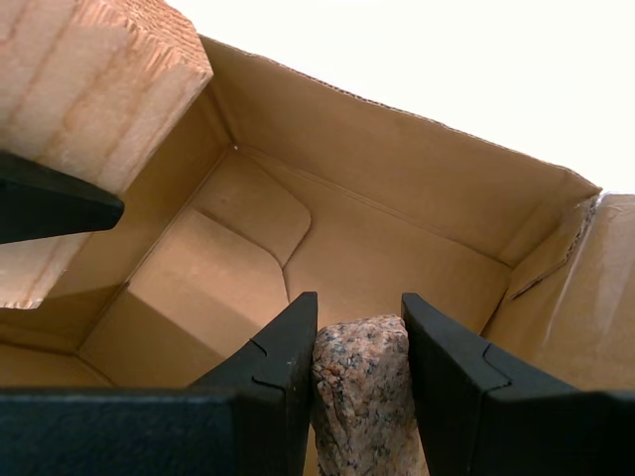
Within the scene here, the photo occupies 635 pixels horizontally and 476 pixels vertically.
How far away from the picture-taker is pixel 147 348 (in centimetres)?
25.5

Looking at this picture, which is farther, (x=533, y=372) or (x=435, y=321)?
(x=435, y=321)

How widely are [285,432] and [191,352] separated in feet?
0.689

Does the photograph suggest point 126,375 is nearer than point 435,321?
No

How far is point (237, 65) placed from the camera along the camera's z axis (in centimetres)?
22.4

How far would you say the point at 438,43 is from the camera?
34.4 cm

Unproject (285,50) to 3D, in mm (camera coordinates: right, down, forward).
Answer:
(-36, -179, 362)

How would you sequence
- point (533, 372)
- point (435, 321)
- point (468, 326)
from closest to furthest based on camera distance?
point (533, 372) < point (435, 321) < point (468, 326)

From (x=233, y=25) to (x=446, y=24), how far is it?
206 mm

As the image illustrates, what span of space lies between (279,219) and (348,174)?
6.1 centimetres

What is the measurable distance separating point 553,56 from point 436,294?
9.36 inches

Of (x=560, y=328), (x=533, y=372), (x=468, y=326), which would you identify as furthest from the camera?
(x=468, y=326)

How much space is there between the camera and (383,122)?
19.8 cm

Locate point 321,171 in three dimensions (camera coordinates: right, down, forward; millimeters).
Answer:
(-1, -50, 282)

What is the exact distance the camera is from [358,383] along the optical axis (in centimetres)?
7.8

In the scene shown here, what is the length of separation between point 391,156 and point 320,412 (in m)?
0.166

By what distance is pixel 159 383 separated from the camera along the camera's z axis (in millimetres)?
246

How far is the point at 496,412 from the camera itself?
5.4 centimetres

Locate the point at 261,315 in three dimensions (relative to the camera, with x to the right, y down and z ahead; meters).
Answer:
(-0.041, 0.050, 0.254)

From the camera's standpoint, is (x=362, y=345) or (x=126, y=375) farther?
(x=126, y=375)

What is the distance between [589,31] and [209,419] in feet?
1.397

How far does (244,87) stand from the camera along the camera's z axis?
0.240 m

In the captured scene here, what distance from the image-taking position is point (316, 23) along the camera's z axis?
0.373 meters
